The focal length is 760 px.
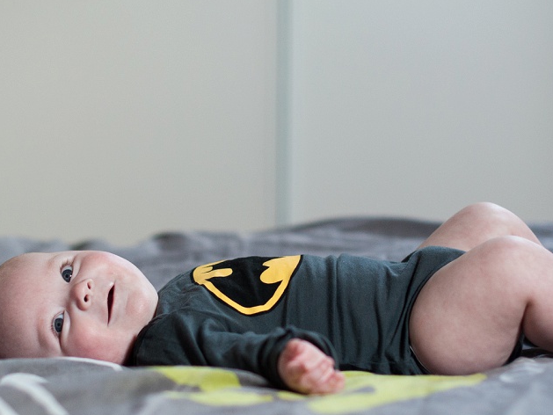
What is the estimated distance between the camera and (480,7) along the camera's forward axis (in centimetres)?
305

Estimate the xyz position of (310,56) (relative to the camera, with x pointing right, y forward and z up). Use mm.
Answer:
(140, 3113, 613)

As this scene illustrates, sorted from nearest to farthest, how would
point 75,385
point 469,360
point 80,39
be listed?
point 75,385 < point 469,360 < point 80,39

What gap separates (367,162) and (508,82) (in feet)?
2.14

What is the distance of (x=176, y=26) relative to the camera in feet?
10.1

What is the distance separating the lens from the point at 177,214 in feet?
10.3

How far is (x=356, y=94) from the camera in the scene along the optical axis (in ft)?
10.2

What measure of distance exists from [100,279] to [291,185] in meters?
2.19

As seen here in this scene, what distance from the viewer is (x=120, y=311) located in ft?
3.14

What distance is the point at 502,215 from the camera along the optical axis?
1.14 m

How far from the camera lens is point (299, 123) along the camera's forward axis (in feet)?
10.3

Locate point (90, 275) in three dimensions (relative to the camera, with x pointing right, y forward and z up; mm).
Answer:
(-235, 969, -86)

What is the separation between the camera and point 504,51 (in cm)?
306

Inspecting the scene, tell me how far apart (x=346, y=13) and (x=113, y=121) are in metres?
1.04

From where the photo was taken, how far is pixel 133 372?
0.71m

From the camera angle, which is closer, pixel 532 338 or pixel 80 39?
pixel 532 338

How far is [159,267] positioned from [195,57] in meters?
1.82

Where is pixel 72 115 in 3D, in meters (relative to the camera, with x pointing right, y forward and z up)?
(-0.81, 3.08, 0.37)

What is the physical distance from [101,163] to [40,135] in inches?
10.2

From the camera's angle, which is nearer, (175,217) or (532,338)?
(532,338)

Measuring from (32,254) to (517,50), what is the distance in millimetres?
2492

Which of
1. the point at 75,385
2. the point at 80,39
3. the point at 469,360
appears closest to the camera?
the point at 75,385
